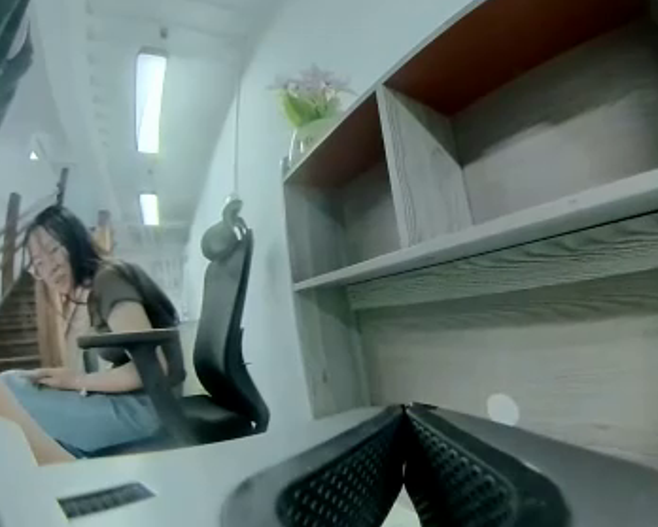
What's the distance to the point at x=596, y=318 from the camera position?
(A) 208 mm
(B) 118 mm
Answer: (A) 208 mm
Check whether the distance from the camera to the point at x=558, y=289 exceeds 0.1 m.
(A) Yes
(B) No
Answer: (A) Yes
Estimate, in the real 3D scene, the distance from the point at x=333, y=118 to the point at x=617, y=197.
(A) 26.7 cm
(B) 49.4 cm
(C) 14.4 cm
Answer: (B) 49.4 cm
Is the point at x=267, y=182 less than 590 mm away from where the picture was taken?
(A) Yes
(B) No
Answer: (B) No
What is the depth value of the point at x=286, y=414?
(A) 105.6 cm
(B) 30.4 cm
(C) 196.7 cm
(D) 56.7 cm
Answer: (A) 105.6 cm
